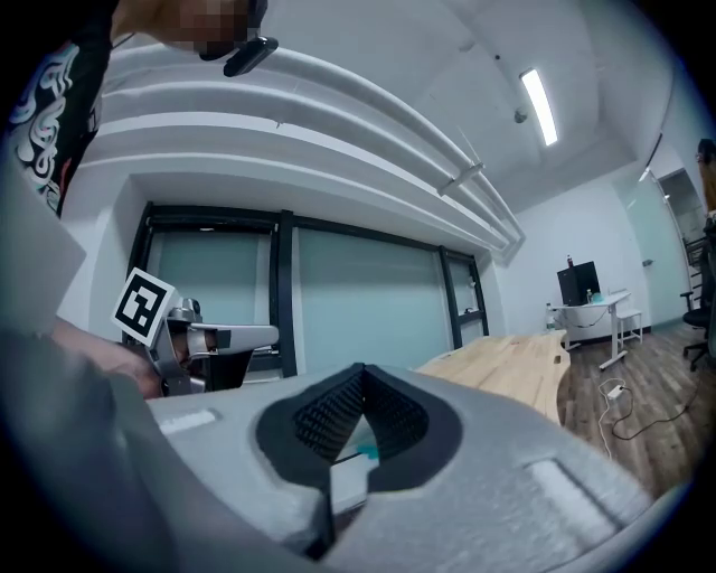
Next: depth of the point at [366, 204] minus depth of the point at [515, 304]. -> -5.0 ft.
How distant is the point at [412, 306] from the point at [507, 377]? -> 3.5 ft.
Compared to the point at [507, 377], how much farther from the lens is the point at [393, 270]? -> 3.3 ft.
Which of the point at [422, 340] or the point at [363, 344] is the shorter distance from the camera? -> The point at [363, 344].
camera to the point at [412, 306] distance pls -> 5.1 ft.
